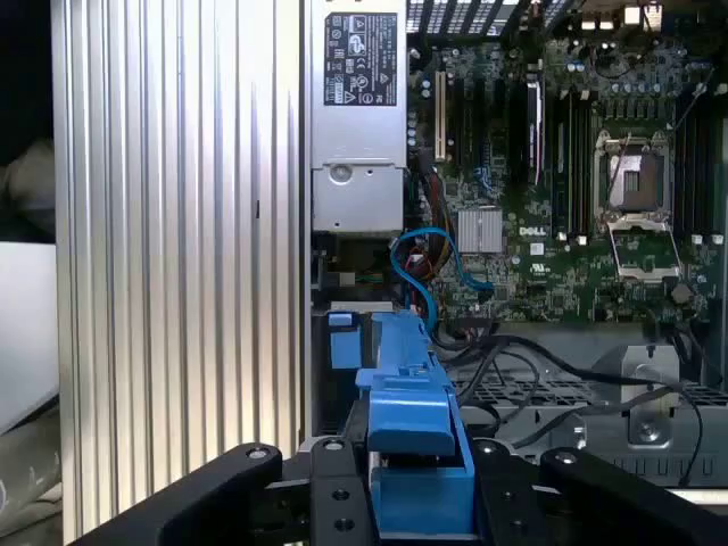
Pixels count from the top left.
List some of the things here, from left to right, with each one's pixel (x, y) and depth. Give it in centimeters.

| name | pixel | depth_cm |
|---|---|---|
| black cable | [454, 345] | 45.4 |
| blue cable | [469, 281] | 45.3 |
| black cable | [479, 431] | 38.0 |
| blue cable | [481, 174] | 44.2 |
| black cable | [511, 339] | 46.6 |
| green motherboard | [554, 261] | 45.6 |
| black cable | [653, 395] | 34.5 |
| black cable | [676, 339] | 46.2 |

